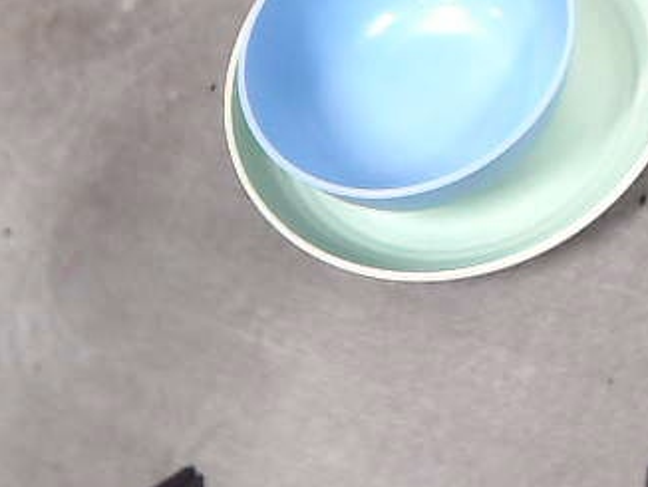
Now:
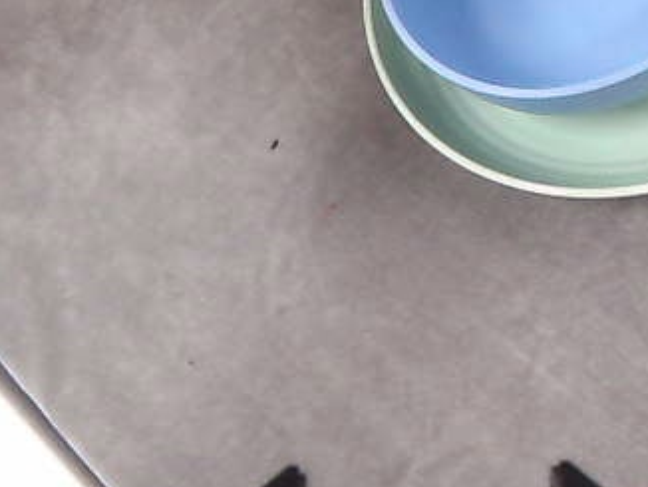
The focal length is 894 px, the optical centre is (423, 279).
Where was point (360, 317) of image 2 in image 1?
[109, 349]
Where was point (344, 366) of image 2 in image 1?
[102, 394]
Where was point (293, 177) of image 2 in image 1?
[29, 255]
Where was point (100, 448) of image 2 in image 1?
out of view
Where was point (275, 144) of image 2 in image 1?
[7, 232]
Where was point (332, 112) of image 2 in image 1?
[54, 194]
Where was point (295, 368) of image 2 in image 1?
[59, 409]
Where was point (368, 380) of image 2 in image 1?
[125, 398]
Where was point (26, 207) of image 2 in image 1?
out of view
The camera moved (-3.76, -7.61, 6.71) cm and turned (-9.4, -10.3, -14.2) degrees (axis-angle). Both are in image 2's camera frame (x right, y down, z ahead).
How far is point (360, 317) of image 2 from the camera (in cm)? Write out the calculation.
Same point in image 1: (109, 349)
Lens distortion: small
With the camera's turn undone = (109, 349) rotated by (9.4, 10.3, 14.2) degrees = (288, 146)
Shift in y = 146 - 317 = -171 px
Pixels from centre = 146 - 279 = -133 px
Depth = (focal length · move down - pixels from centre · move ahead) / shift = (894 · (-7.61) - (-133) · 6.71) / (-171) = (-6803.34 - (-892.43)) / (-171) = -5910.91 / (-171) = 34.6 cm
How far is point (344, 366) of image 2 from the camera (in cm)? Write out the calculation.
Same point in image 1: (102, 394)
Lens distortion: small
With the camera's turn undone = (102, 394) rotated by (9.4, 10.3, 14.2) degrees = (274, 187)
Shift in y = 187 - 366 = -179 px
Pixels from centre = 187 - 279 = -92 px
Depth = (focal length · move down - pixels from centre · move ahead) / shift = (894 · (-7.61) - (-92) · 6.71) / (-179) = (-6803.34 - (-617.32)) / (-179) = -6186.02 / (-179) = 34.6 cm
